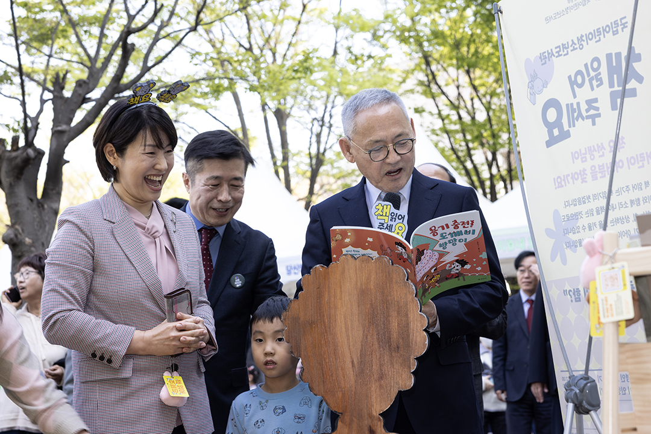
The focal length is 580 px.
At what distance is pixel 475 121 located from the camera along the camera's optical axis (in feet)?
36.3

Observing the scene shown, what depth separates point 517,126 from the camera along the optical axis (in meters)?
2.58

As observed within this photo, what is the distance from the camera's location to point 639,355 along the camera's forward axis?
1.25 m

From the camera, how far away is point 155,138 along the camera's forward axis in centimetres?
194

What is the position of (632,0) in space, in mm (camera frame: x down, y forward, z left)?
(-774, 2070, -1097)

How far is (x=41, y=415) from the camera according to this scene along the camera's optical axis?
1.57 metres

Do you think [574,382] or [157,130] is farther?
[157,130]

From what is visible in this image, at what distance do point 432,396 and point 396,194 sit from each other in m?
0.70

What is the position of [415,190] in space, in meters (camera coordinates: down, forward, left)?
(-0.09, 2.07, -0.32)

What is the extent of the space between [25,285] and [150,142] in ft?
8.59

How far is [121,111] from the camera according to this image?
1941mm

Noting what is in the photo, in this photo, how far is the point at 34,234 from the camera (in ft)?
20.7

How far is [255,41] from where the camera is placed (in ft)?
37.9

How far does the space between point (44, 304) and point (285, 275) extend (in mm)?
4806

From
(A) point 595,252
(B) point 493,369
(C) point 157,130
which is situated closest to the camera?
(A) point 595,252

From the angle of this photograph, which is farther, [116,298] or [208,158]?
[208,158]

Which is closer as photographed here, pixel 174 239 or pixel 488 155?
pixel 174 239

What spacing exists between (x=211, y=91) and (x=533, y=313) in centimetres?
552

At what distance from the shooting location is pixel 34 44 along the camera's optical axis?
7266 mm

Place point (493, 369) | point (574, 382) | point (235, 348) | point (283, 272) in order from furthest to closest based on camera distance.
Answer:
point (283, 272) → point (493, 369) → point (235, 348) → point (574, 382)

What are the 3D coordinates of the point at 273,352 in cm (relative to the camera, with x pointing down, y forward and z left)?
(55, 233, 21)

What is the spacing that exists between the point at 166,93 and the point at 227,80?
6.93 metres

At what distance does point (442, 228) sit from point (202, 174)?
130 cm
